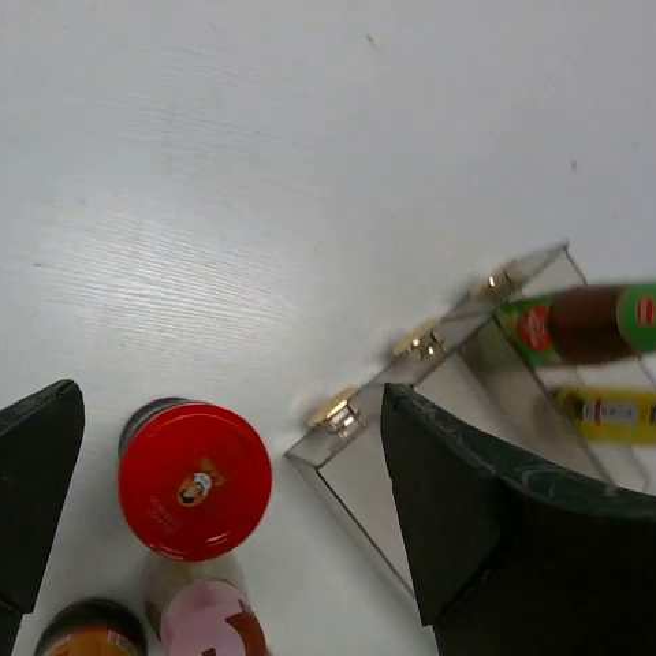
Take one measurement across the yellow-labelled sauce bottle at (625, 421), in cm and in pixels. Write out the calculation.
True span ≈ 3.6 cm
Opposite edges: (624, 443), (627, 390)
Span in pixels = √((627 - 624)² + (443 - 390)²) = 53 px
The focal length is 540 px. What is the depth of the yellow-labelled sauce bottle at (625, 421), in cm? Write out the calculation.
Depth = focal length × true span / span in pixels = 540 × 3.6 / 53 = 36.7 cm
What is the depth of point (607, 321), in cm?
29.8
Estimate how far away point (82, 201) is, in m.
0.35
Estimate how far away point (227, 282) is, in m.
0.37
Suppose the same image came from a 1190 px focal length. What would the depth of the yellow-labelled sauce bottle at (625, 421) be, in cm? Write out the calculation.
Depth = focal length × true span / span in pixels = 1190 × 3.6 / 53 = 80.8 cm
